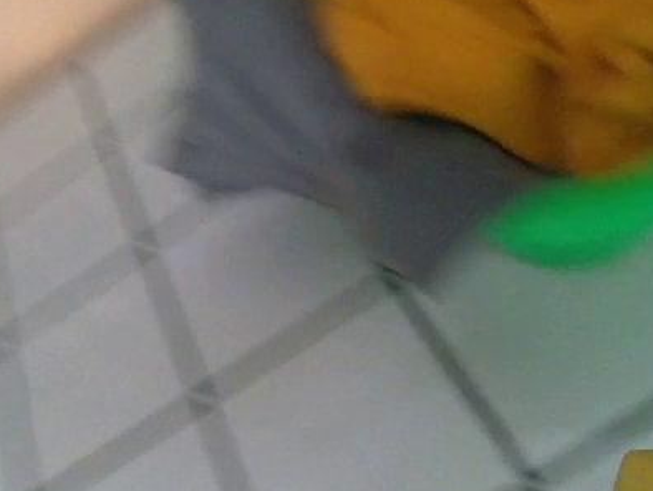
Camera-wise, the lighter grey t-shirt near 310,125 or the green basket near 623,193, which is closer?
green basket
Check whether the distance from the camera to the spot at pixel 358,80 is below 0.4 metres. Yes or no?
yes
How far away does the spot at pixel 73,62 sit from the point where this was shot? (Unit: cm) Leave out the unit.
47.4
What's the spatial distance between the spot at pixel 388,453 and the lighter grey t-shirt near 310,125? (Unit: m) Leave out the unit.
0.127
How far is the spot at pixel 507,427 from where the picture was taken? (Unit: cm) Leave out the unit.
24.0
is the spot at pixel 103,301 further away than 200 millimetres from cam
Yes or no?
yes
